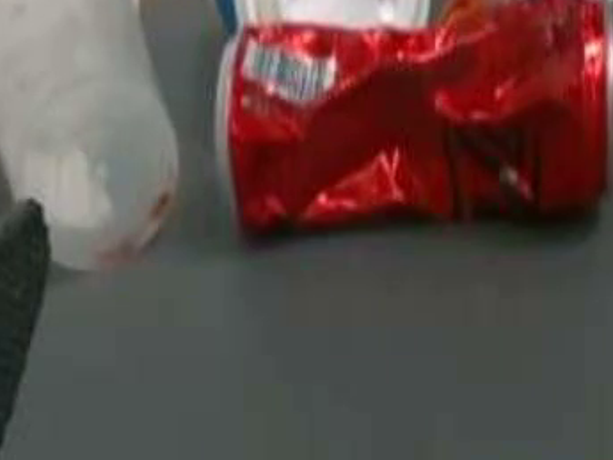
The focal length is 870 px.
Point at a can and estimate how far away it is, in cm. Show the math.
Position in the image: (418, 105)
Edge pixels: (228, 122), (608, 103)
Span in the image = √((608 - 228)² + (122 - 103)²) = 380 px
True span ≈ 12.4 cm
Distance = focal length · true span / span in the image = 870 · 12.4 / 380 = 28.4 cm
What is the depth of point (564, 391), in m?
0.239
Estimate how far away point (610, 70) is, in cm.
27.3
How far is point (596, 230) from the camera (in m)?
0.299
